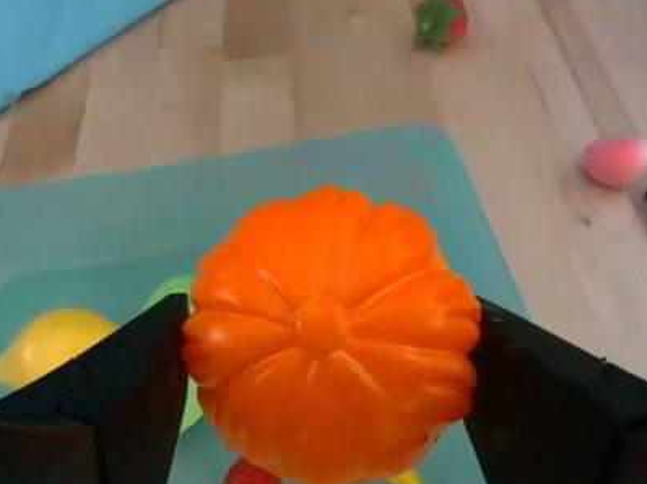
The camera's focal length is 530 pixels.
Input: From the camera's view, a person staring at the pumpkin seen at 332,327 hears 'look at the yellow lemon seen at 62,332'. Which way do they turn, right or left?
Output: left
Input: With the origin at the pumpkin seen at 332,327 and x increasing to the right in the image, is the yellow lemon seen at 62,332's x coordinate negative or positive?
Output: negative
